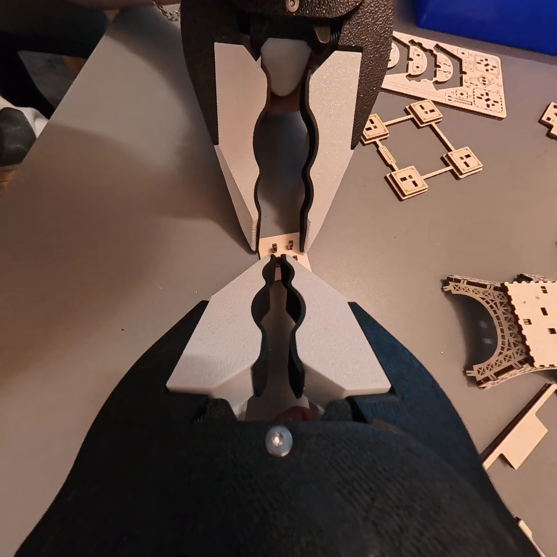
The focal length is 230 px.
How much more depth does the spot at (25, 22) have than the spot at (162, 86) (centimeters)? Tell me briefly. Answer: Just about 5.2 cm.
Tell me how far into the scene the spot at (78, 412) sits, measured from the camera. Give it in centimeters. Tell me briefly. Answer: It's roughly 12.5 cm from the lens.
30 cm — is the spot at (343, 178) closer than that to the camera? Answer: yep
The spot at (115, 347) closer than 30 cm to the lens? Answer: yep
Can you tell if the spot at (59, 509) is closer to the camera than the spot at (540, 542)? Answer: yep
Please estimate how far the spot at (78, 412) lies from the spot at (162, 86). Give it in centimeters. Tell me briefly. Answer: I get 24.7 cm.
